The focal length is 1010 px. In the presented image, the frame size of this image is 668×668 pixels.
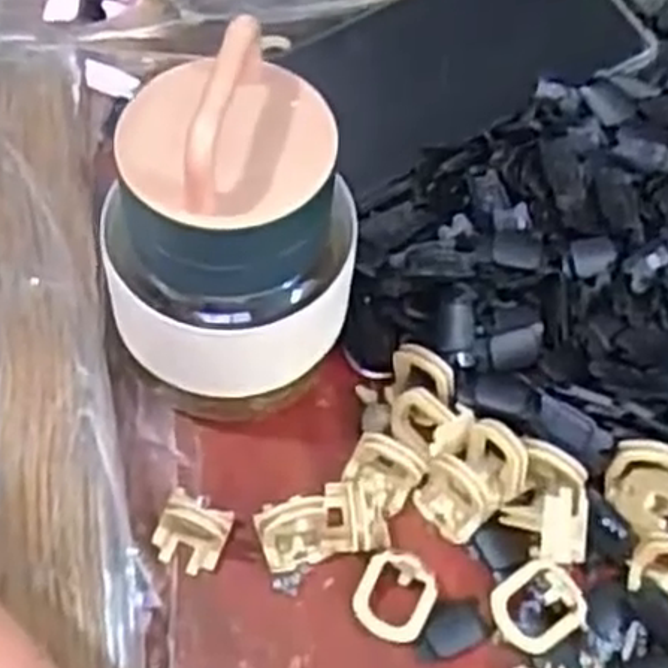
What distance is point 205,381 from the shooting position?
0.31 metres

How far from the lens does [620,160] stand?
0.36m

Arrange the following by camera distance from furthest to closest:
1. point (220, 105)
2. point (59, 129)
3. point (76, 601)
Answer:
point (59, 129) → point (76, 601) → point (220, 105)

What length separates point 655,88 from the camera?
38.2 centimetres

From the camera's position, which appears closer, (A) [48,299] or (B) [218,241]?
(B) [218,241]

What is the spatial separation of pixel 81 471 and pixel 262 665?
3.11 inches

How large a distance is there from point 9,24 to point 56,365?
0.553ft

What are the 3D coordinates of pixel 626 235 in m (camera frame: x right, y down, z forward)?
(0.099, -0.034, 0.352)

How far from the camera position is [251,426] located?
0.34m

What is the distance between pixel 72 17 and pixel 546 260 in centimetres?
22.8

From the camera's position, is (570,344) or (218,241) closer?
(218,241)

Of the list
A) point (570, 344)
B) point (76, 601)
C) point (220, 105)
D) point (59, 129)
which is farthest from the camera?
point (59, 129)

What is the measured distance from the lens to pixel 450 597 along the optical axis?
0.32 m

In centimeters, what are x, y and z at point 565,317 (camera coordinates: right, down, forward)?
(7.6, -0.6, 34.4)

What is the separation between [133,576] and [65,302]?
96 mm

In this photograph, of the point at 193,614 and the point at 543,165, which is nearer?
the point at 193,614

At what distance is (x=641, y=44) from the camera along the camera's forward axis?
0.39 meters

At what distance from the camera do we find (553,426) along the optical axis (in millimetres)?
329

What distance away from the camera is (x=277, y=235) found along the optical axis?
0.874ft

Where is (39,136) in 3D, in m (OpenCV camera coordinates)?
(-0.116, -0.077, 0.384)

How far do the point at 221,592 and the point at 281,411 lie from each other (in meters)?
0.06

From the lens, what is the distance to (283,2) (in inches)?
16.00

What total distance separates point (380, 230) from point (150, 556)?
13.7cm
